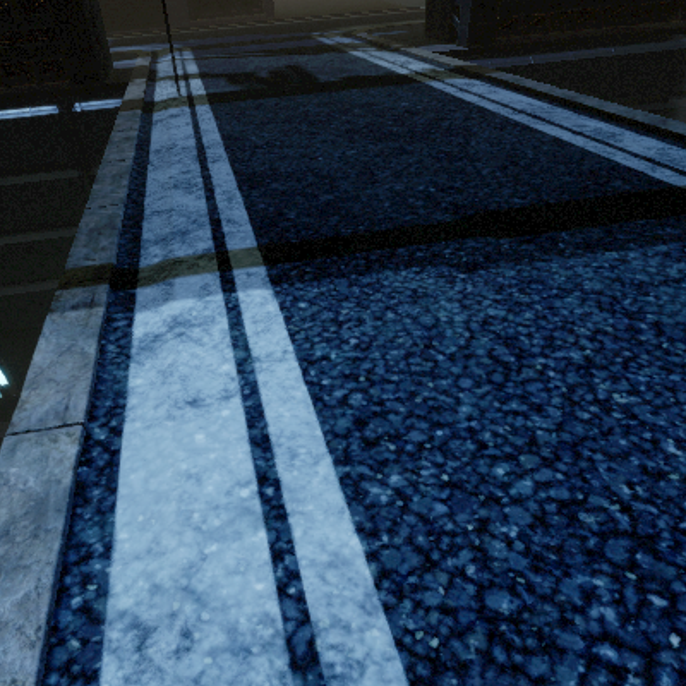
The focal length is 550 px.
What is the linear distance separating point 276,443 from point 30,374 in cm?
114

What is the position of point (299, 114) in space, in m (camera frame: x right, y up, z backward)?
(-0.52, 2.48, -6.40)

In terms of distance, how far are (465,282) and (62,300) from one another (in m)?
2.03

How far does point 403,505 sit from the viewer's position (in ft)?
5.28

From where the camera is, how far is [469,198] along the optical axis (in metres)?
3.89

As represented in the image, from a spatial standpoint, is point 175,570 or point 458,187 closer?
point 175,570

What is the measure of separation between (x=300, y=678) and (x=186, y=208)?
11.1 ft

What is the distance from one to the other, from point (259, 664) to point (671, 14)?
1323 cm

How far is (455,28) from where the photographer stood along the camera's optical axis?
1091cm

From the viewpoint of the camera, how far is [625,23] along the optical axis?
10.9 metres

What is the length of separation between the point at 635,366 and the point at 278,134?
4.39 meters

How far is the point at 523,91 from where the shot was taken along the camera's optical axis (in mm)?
6984

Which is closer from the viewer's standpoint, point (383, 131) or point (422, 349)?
point (422, 349)

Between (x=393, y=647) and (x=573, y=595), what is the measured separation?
48 centimetres

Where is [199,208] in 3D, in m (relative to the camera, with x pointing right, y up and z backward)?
(-1.01, 0.92, -3.89)

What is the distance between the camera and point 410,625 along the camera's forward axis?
50.6 inches

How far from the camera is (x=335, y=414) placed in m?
1.97

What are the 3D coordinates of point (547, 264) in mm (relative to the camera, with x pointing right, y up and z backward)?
(1032, 375, -2985)

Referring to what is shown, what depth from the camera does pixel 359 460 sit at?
5.81ft

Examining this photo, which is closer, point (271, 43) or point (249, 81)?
point (249, 81)

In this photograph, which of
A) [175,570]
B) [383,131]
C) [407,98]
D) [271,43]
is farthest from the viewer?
[271,43]

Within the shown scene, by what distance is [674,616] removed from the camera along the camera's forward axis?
132 centimetres

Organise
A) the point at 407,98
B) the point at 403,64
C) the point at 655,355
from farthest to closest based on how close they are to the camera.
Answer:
the point at 403,64
the point at 407,98
the point at 655,355
